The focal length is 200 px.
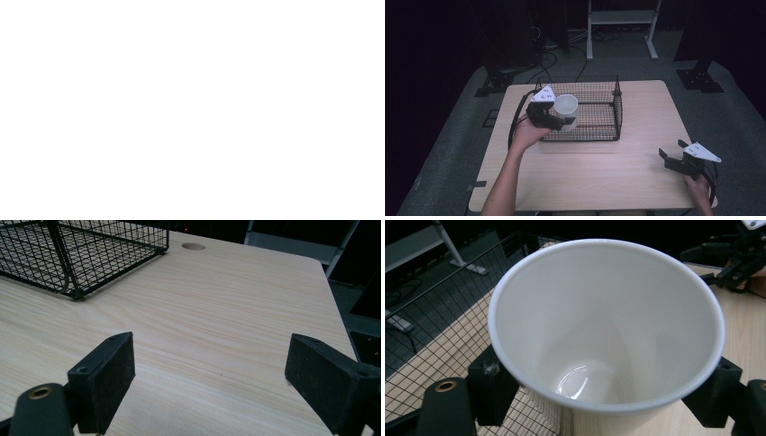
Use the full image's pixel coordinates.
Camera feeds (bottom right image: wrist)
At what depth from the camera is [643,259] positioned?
0.072 metres

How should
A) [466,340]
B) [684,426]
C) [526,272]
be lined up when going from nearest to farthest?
[526,272] < [684,426] < [466,340]

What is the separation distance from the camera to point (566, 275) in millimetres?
79

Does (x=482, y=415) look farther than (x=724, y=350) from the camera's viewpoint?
No

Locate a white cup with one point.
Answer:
(605, 332)

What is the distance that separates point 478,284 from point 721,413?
1.899 meters

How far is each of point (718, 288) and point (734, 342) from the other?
0.478ft

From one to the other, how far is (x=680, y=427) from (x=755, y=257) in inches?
12.05

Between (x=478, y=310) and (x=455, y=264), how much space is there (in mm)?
1956

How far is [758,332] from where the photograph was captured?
342 mm

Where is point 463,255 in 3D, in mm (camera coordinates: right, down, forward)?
(-1208, -782, 2089)

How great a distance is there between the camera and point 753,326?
13.88 inches

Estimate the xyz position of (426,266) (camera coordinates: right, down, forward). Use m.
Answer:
(-1.590, -0.656, 2.053)

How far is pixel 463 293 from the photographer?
5.325 ft

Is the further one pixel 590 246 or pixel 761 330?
pixel 761 330

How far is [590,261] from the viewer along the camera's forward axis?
0.255ft

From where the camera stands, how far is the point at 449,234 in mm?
1980

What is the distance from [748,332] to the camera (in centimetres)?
34.4
